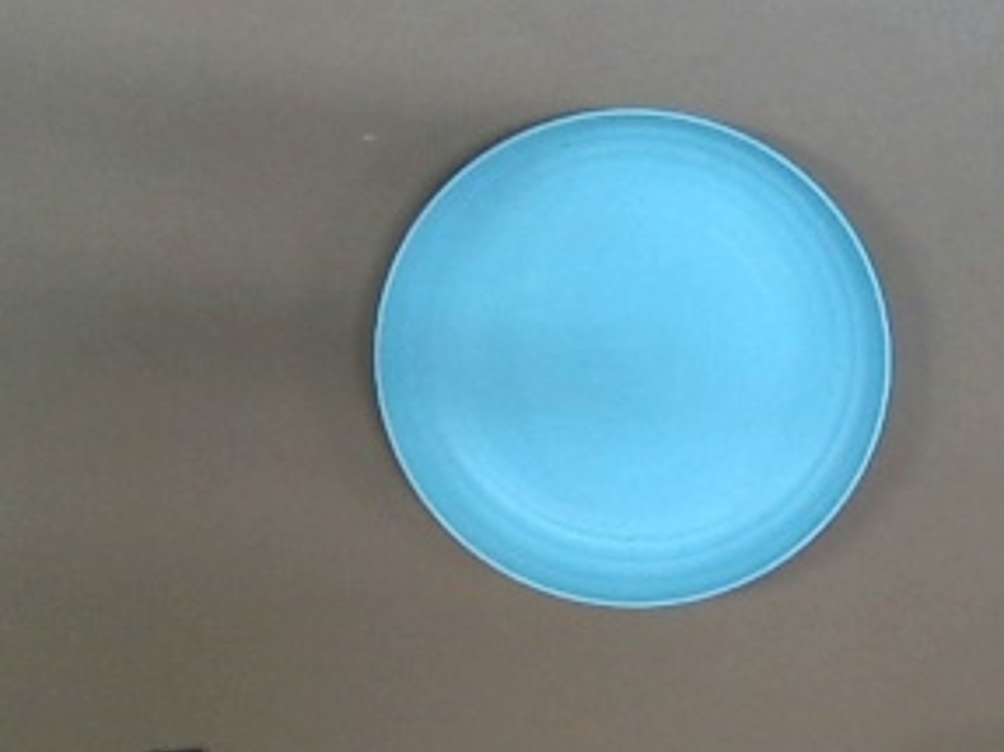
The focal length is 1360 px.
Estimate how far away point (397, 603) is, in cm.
56.7
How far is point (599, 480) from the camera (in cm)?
55.0
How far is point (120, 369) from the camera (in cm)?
54.8
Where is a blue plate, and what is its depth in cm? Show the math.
Location: (634, 355)
Opposite edges: (378, 330), (885, 386)
Size in the image = sqrt((885 - 378)^2 + (386 - 330)^2) = 510 px
True size ≈ 20.2 cm
Depth = focal length * true size / size in the image = 1360 * 20.2 / 510 = 53.9 cm
